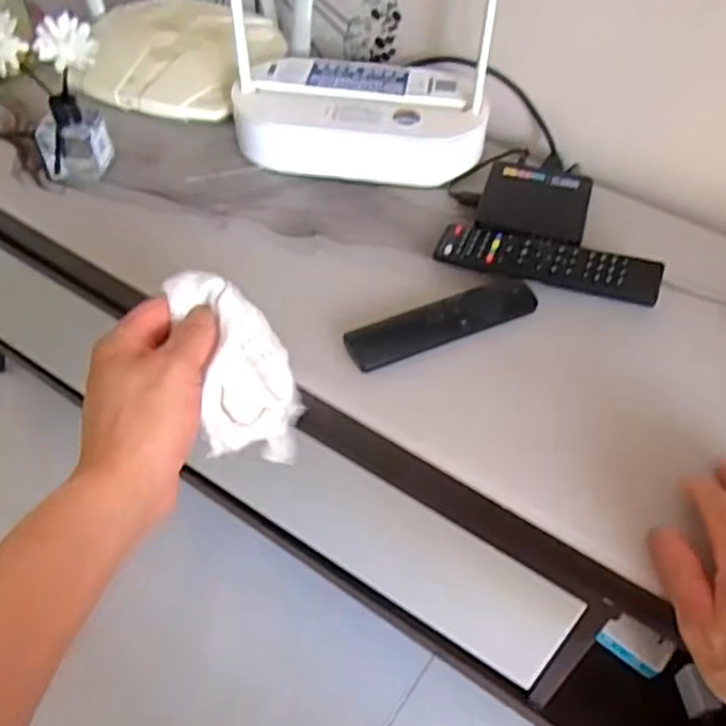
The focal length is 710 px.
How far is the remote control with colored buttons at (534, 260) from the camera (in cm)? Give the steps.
Edges: (438, 239), (661, 286)
True span ≈ 17.7 cm
Span in pixels = √((661 - 438)² + (286 - 239)²) = 228 px
Depth = focal length · true span / span in pixels = 710 · 17.7 / 228 = 55.1 cm
